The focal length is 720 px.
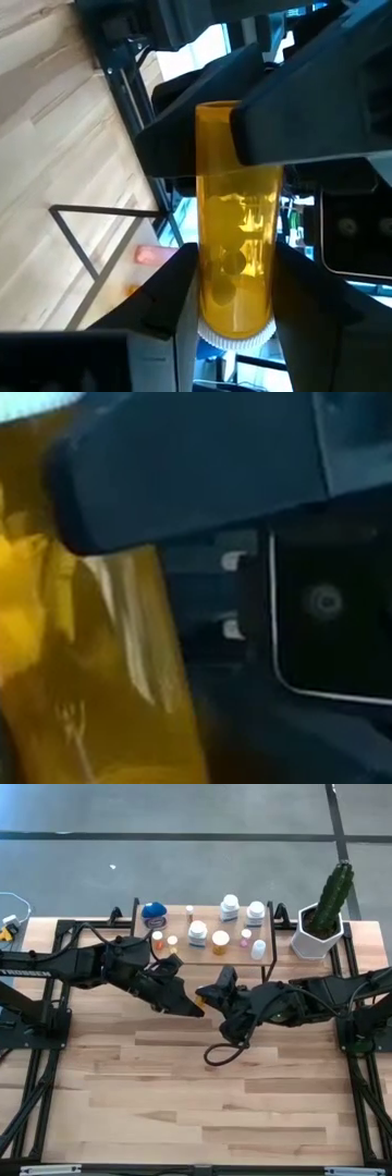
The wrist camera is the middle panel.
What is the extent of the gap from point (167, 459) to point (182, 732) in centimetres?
3.4

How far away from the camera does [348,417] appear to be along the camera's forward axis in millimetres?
111

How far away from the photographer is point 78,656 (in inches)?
3.32

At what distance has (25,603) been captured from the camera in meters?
0.082

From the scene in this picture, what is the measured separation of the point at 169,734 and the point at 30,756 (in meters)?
0.018

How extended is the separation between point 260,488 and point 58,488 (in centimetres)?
3.5

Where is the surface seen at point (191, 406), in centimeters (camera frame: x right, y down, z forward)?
(-0.1, -2.3, 9.1)

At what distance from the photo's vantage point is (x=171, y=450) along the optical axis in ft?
0.290

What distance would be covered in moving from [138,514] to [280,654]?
0.068 meters

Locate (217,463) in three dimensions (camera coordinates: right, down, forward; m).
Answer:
(0.002, -0.016, 0.094)

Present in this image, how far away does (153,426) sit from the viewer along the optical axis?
3.40 inches

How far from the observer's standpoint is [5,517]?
3.23 inches

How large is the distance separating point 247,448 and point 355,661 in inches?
2.50

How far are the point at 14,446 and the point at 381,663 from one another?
0.304ft

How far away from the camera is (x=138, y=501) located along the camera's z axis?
0.281 ft

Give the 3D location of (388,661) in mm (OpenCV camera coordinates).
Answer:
(36, 14, 147)

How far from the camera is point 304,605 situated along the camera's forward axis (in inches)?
5.73

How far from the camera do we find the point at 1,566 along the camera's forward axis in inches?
3.19
